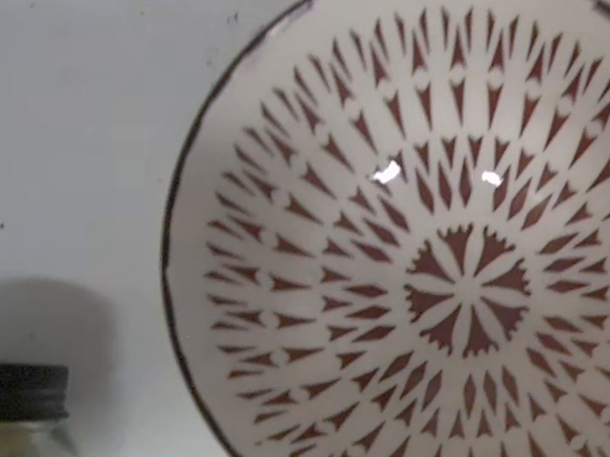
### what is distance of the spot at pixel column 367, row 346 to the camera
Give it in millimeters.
164

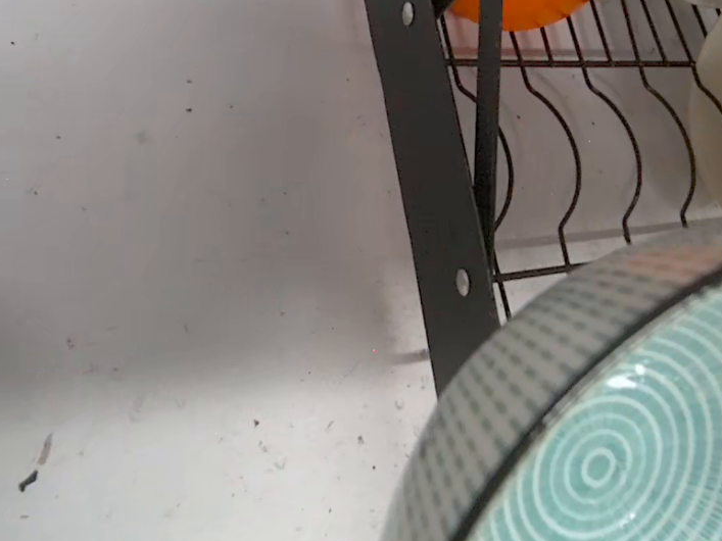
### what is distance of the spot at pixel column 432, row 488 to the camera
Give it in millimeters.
76

